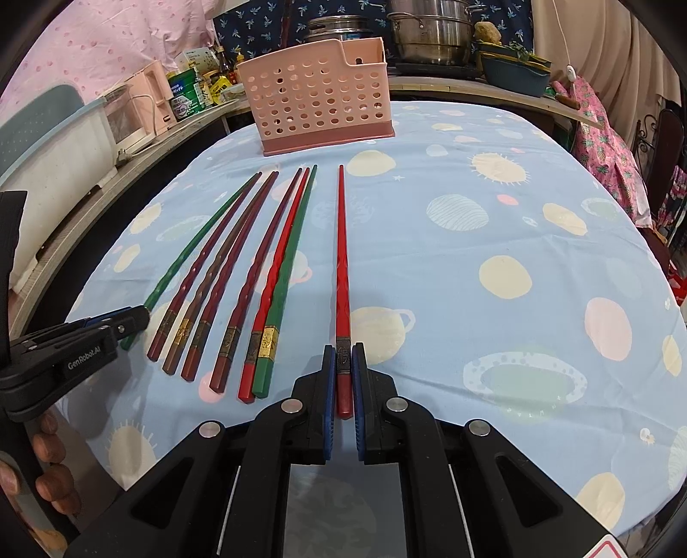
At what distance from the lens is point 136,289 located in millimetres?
196

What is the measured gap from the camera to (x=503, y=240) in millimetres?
162

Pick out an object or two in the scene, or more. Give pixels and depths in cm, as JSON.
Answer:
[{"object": "holder", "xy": [317, 99], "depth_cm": 26.7}, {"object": "red chopstick", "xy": [342, 257], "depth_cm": 17.2}]

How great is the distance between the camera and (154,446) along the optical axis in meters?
0.10

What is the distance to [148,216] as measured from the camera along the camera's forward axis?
11.75 inches

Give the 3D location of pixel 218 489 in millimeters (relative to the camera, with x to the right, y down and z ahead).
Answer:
(-31, 49, 46)

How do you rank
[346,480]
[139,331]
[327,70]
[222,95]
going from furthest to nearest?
[222,95] → [327,70] → [139,331] → [346,480]

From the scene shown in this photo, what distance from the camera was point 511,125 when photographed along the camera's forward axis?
329mm

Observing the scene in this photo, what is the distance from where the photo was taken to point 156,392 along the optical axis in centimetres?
12.8

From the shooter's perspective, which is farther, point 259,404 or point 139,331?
point 139,331

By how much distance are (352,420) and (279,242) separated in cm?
13.6

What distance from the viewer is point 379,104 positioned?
0.906 ft

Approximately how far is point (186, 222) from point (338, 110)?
22.6 cm

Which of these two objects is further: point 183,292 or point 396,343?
point 183,292

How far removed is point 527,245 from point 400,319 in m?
0.11

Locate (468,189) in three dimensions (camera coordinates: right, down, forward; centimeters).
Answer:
(10.8, -8.7, 20.6)

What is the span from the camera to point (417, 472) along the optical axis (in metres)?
0.05

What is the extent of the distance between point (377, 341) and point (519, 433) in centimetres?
8.6
